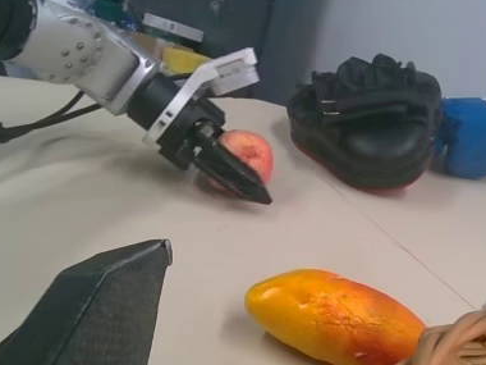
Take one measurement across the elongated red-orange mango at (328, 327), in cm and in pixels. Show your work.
Real size ≈ 4.8 cm
Edge pixels: (316, 357), (348, 279)
Apparent size = √((348 - 316)² + (357 - 279)²) = 84 px
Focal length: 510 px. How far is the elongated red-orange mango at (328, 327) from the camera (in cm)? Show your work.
Depth = focal length × real size / apparent size = 510 × 4.8 / 84 = 29.1 cm
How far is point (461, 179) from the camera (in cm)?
72.5
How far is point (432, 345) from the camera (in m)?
0.16
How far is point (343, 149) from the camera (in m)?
0.56
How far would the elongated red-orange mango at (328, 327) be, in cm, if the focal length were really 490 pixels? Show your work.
Depth = focal length × real size / apparent size = 490 × 4.8 / 84 = 28.0 cm
